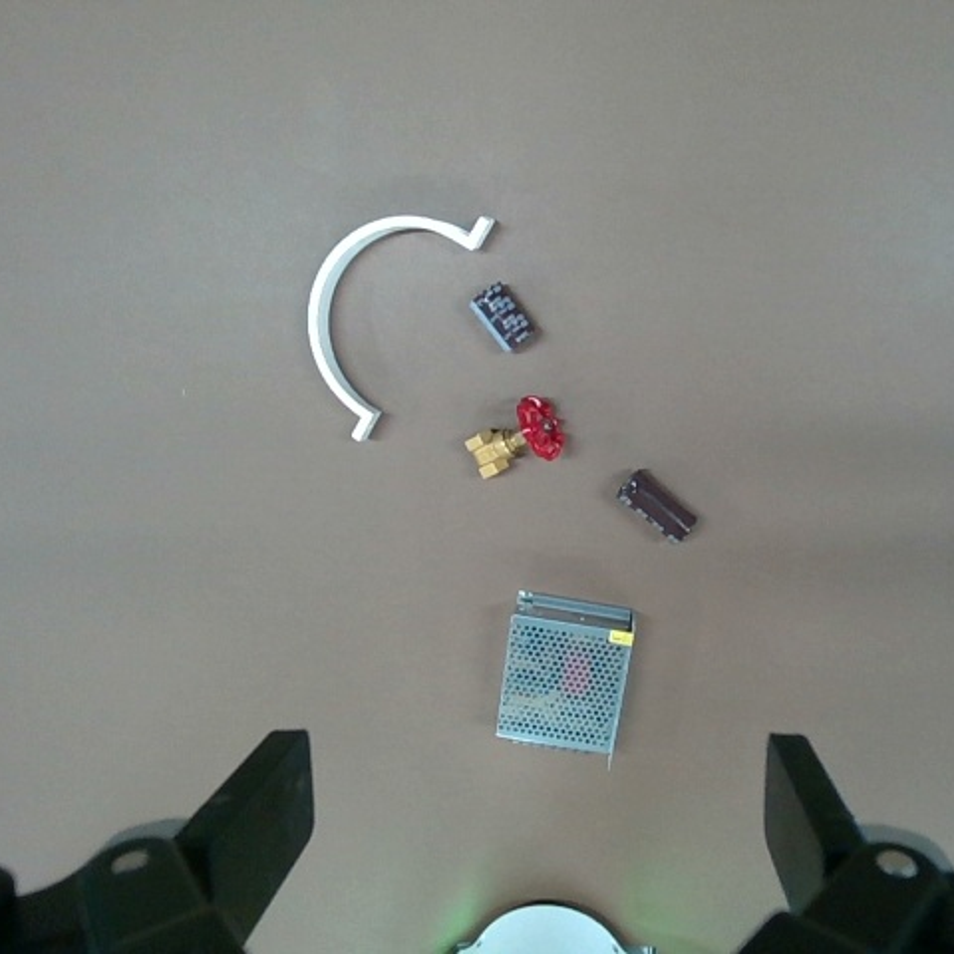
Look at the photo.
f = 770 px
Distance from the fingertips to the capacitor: 450 mm.
